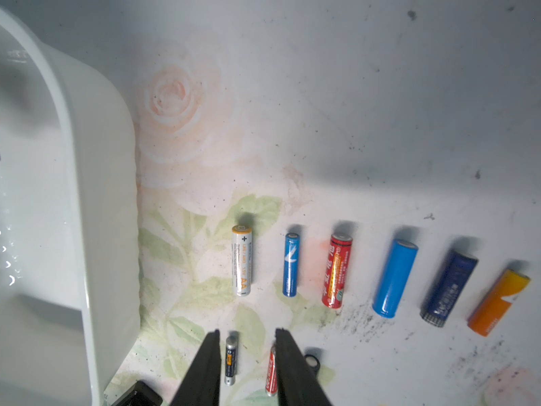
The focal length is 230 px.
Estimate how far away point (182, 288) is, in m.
0.192
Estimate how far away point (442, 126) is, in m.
0.131
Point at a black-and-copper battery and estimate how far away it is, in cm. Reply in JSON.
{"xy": [231, 341], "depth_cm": 19.3}
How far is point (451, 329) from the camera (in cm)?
16.0
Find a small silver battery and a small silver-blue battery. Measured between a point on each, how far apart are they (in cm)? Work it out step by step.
Small silver battery: at (242, 233), depth ≈ 15.8 cm
Small silver-blue battery: at (291, 243), depth ≈ 15.5 cm
Gap in the image plane ≈ 3.4 cm
Depth gap = 15.8 − 15.5 = 0.3 cm
Straight-line distance = √(gap in the image plane² + depth gap²) = √(3.4² + 0.3²) = 3.4 cm
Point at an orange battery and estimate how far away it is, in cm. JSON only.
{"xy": [503, 300], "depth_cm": 14.0}
